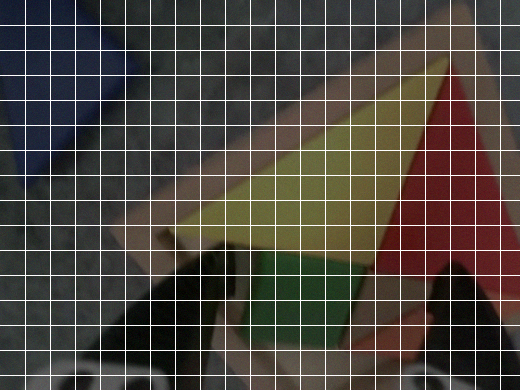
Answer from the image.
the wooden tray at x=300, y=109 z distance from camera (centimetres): 11.1
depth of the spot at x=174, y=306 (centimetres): 9.3
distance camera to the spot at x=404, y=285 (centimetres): 13.6
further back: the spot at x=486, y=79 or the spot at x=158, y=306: spot at x=486, y=79
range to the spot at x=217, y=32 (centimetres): 10.8
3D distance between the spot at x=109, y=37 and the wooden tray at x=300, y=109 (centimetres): 5.7
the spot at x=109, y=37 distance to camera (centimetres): 10.1
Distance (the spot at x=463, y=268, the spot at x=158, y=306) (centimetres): 8.9
